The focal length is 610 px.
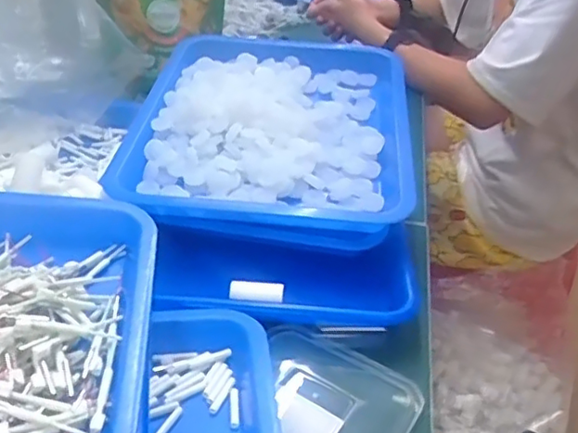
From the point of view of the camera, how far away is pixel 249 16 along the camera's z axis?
1.041m

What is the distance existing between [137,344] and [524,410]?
0.883 metres

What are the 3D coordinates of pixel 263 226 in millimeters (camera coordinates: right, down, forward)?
(-22, 8, 507)

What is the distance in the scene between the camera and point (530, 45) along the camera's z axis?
79.4 centimetres

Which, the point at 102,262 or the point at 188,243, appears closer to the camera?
the point at 102,262

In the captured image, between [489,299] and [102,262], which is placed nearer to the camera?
[102,262]

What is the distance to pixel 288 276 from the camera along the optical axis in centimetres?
53.3

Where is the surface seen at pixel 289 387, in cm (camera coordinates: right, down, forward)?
(0.0, 11.2, 40.2)

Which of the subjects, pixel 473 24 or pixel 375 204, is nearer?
pixel 375 204

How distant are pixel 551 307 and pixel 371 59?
0.579 metres

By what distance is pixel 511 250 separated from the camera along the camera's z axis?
3.590 feet

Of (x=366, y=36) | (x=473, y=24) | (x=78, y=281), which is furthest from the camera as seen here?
(x=473, y=24)

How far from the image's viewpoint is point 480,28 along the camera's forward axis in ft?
3.835

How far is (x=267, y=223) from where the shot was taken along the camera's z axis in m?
0.504

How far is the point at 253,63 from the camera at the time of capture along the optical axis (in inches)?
27.14

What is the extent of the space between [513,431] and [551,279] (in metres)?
0.263

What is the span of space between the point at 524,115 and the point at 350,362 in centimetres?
53.9

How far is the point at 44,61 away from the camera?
64.1 centimetres

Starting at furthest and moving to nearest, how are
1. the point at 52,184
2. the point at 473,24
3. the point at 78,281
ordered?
the point at 473,24 → the point at 52,184 → the point at 78,281

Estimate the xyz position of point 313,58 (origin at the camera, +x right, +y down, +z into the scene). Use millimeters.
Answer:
(28, -184, 713)

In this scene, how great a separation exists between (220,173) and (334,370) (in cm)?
20.4

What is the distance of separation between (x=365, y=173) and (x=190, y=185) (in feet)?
0.521

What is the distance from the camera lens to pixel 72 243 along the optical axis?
1.443 ft
